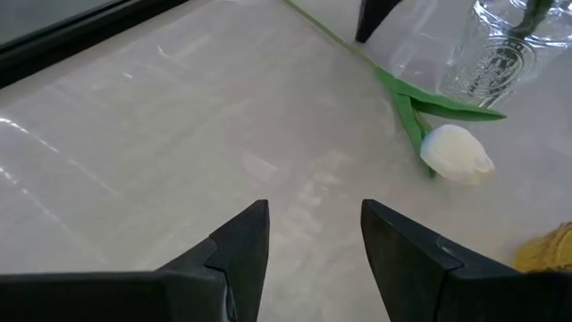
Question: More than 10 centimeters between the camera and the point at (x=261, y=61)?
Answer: yep

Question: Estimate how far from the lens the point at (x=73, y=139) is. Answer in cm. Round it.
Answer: 21 centimeters

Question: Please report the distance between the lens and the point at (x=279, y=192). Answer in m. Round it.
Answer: 0.20 meters

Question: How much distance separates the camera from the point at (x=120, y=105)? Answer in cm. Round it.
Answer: 23 centimeters

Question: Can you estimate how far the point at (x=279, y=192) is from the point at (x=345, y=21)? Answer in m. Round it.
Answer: 0.24 meters

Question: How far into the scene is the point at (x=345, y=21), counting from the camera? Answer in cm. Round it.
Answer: 33 centimeters

